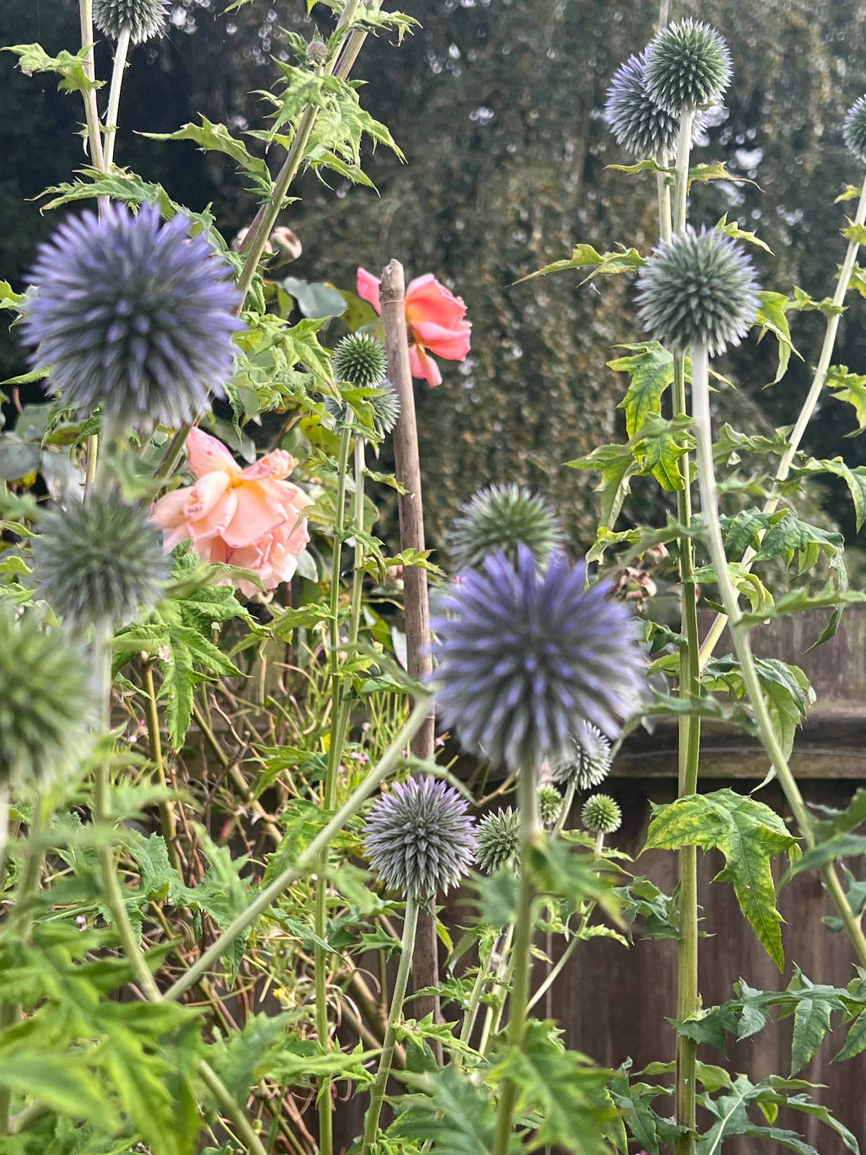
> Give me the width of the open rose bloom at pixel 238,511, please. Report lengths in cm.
The real-world width of the open rose bloom at pixel 238,511 is close to 8.4 centimetres.
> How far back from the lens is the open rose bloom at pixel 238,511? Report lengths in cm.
Relative to the camera, the open rose bloom at pixel 238,511 sits at a depth of 93.2 centimetres.
